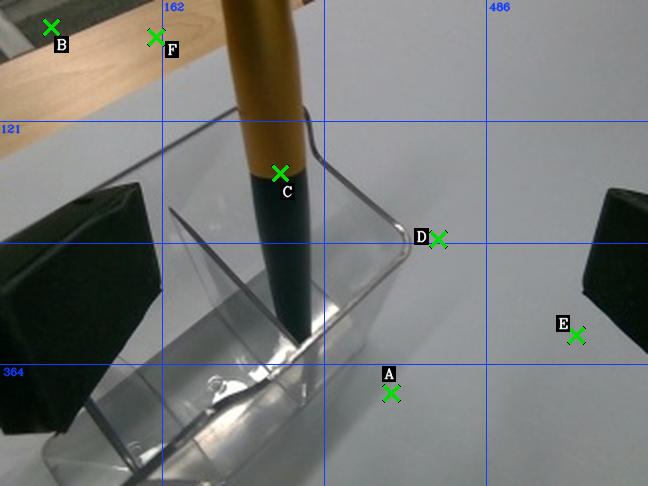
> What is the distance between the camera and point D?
around 22.5 cm
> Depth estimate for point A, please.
around 18.6 cm
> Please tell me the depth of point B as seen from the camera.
around 129.5 cm
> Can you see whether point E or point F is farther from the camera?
point F
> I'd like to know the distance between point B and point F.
around 126.2 cm
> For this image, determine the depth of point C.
around 12.2 cm
